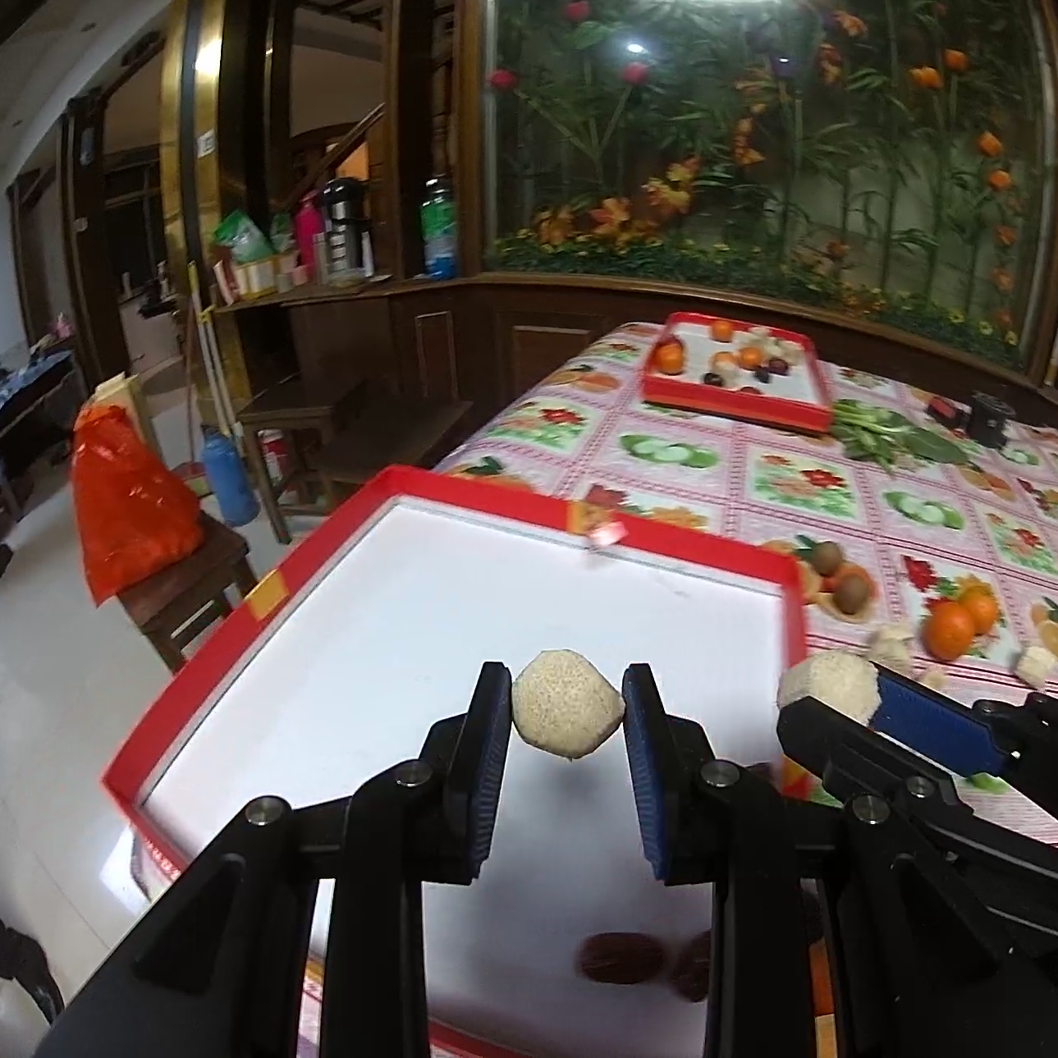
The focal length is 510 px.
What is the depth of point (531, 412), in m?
0.457
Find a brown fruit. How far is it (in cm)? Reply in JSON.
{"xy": [611, 955], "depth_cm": 12.6}
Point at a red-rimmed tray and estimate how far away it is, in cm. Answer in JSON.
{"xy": [788, 407], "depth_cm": 45.2}
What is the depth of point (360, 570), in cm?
27.9
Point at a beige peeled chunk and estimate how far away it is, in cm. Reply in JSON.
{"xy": [565, 707], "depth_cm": 11.3}
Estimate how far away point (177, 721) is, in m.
0.174
